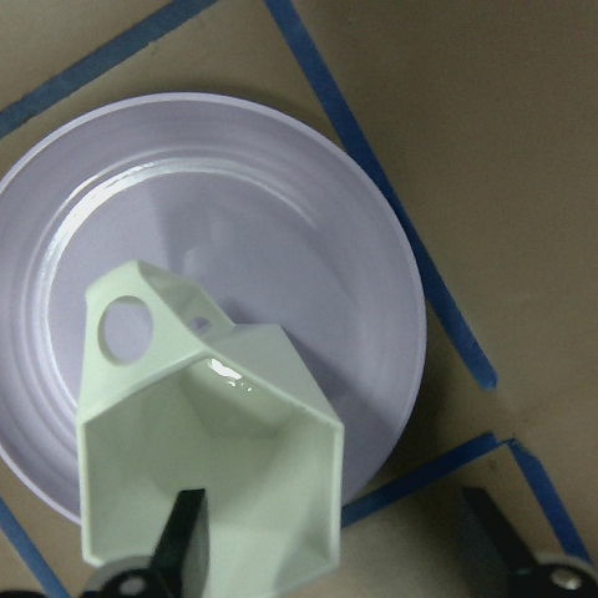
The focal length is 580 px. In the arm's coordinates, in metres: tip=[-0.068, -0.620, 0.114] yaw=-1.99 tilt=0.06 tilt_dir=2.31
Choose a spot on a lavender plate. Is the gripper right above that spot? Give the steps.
Lavender plate: pixel (265, 224)
Going straight down, the gripper lands at: (333, 473)
Error right in the image ≈ -0.026 m
Error up in the image ≈ 0.075 m
Image right, in the arm's axes = (cos(yaw), sin(yaw)) = (cos(-1.99), sin(-1.99)) = (-0.407, -0.913)
Image up, in the arm's axes = (-sin(yaw), cos(yaw)) = (0.913, -0.407)
Move = error right · image right + error up · image up = -0.026 · (-0.407, -0.913) + 0.075 · (0.913, -0.407) = (0.079, -0.007) m
Goal = tip + move = (-0.068, -0.620) + (0.079, -0.007) = (0.011, -0.627) m
Length of the move = √(0.079² + (-0.007)²) = 0.079 m
Lined up (within 0.02 m)? 0.079 ≥ 0.02, so no
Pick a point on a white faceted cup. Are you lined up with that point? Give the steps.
White faceted cup: pixel (253, 462)
Going straight down, the gripper lands at: (333, 473)
Error right in the image ≈ -0.032 m
Error up in the image ≈ -0.029 m
Image right, in the arm's axes = (cos(yaw), sin(yaw)) = (cos(-1.99), sin(-1.99)) = (-0.407, -0.913)
Image up, in the arm's axes = (-sin(yaw), cos(yaw)) = (0.913, -0.407)
Move = error right · image right + error up · image up = -0.032 · (-0.407, -0.913) + (-0.029) · (0.913, -0.407) = (-0.013, 0.041) m
Goal = tip + move = (-0.068, -0.620) + (-0.013, 0.041) = (-0.081, -0.579) m
Length of the move = √((-0.013)² + 0.041²) = 0.043 m
Lined up (within 0.02 m)? 0.043 ≥ 0.02, so no
